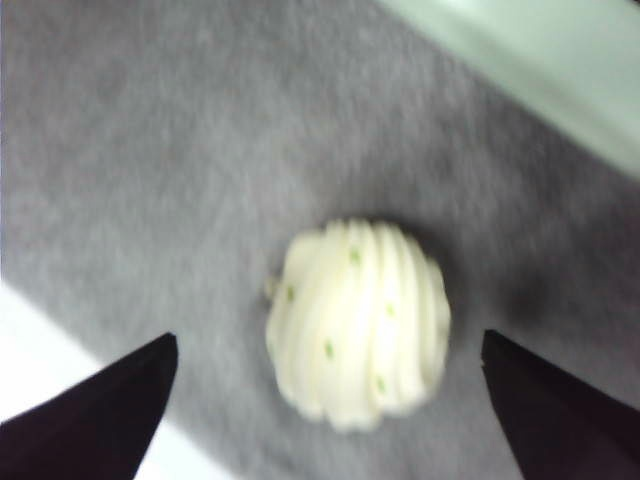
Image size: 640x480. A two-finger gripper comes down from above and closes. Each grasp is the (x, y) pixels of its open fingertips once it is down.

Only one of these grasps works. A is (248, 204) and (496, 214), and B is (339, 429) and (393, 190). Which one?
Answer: B

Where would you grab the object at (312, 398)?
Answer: [[250, 253], [475, 371]]

